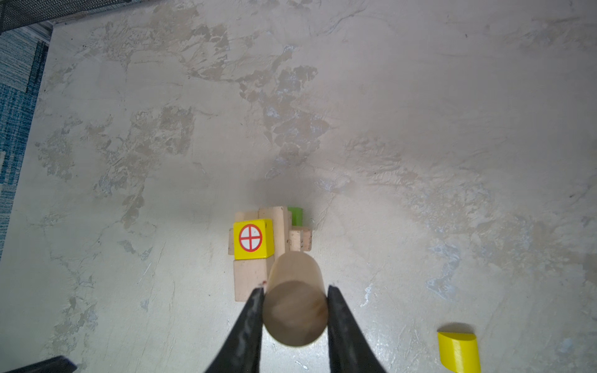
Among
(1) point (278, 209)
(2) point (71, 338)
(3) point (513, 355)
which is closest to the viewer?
(1) point (278, 209)

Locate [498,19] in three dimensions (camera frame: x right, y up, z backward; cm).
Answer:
(25.7, 19.5, -26.5)

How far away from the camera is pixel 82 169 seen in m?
0.40

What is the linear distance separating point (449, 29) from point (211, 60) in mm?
360

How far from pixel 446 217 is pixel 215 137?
1.111ft

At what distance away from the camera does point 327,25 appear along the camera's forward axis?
1.054 feet

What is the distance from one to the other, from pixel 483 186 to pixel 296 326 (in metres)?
0.27

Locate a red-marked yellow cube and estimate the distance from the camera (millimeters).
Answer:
[252,238], 173 millimeters

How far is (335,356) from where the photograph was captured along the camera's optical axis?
0.07 m

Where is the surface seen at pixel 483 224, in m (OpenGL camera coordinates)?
(0.213, -0.044, -0.238)

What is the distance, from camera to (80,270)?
0.37 metres

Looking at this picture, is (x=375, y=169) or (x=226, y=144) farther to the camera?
(x=226, y=144)

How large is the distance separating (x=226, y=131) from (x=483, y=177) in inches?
13.73

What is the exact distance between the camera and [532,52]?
0.25m

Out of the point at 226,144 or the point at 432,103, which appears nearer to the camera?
the point at 432,103

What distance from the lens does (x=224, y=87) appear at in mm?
350

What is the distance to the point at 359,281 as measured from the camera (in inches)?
10.24

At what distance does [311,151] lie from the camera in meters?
0.30
